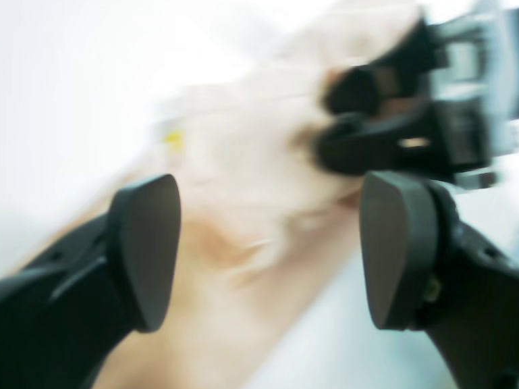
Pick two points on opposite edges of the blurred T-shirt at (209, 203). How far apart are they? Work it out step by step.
Physical span ≈ 14.4 cm
Edge pixels: (147, 156), (320, 289)
Span in pixels = √((320 − 147)² + (289 − 156)²) = 218 px
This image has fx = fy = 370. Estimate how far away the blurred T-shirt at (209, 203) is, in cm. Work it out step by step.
Depth = focal length × physical span ÷ span in pixels = 370 × 14.4 ÷ 218 = 24.4 cm
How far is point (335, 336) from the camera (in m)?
0.248
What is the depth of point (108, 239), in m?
0.080
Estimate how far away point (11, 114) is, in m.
0.213
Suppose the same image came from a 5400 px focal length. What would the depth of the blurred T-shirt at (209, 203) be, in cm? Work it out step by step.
Depth = focal length × physical span ÷ span in pixels = 5400 × 14.4 ÷ 218 = 356.7 cm
